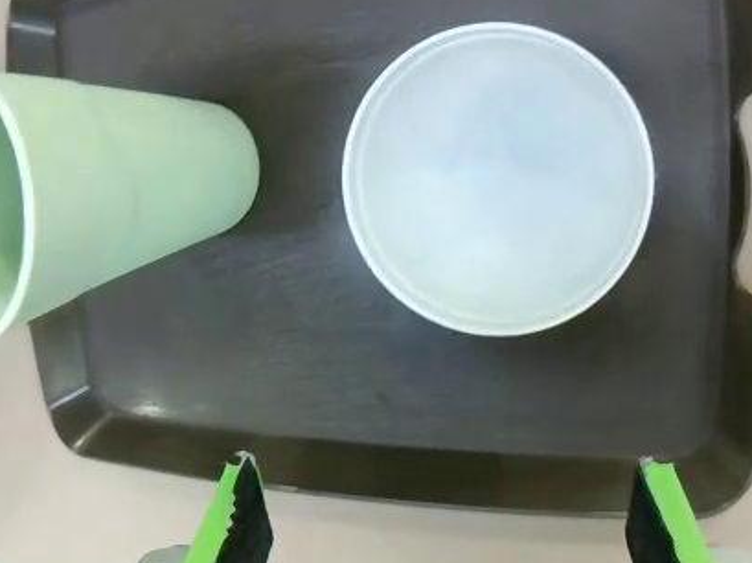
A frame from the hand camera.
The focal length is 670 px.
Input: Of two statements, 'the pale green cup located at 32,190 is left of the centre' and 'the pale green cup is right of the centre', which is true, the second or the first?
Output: The first.
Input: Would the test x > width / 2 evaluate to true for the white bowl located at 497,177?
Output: Yes.
